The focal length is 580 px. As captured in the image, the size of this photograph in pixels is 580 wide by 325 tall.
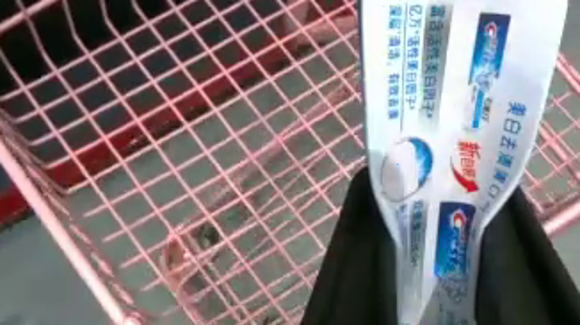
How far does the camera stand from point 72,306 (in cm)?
103.0

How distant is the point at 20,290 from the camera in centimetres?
103.5

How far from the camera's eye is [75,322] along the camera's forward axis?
3.358ft

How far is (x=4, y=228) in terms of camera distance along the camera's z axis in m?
1.047

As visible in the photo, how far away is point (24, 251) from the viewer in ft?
3.456

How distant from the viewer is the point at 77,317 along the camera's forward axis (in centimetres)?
102.6

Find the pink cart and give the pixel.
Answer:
(152,146)
